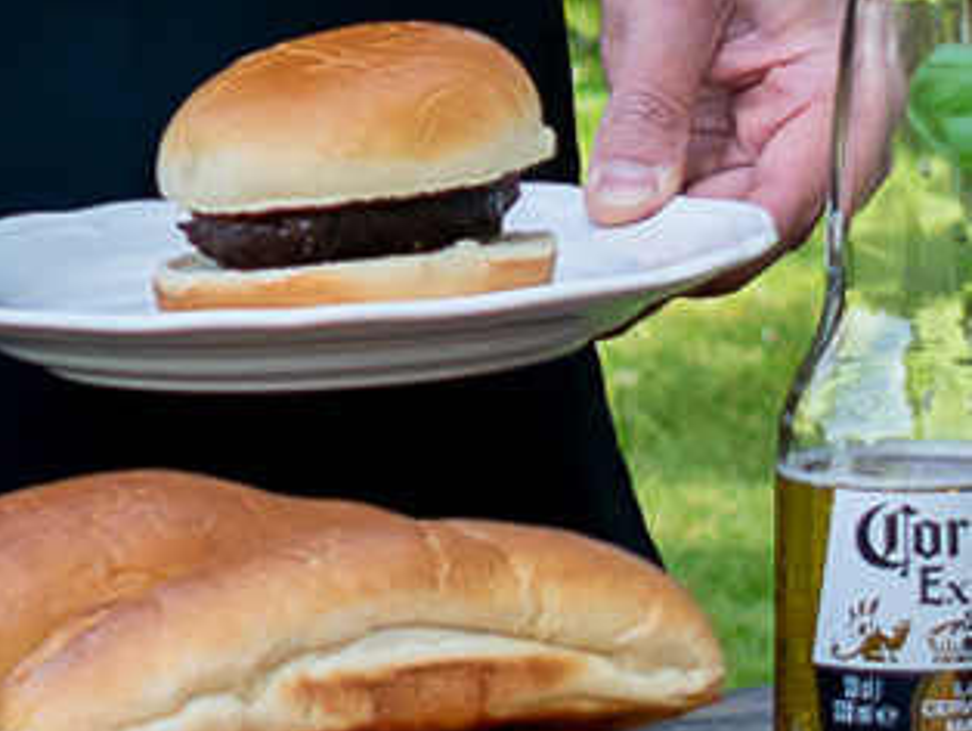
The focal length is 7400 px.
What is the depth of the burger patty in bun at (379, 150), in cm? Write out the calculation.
Edge pixels: (159, 150), (554, 150)
True size ≈ 11.3 cm
Size in the image = 554 − 159 = 395 px
Distance = focal length × true size / size in the image = 7400 × 11.3 / 395 = 211.7 cm
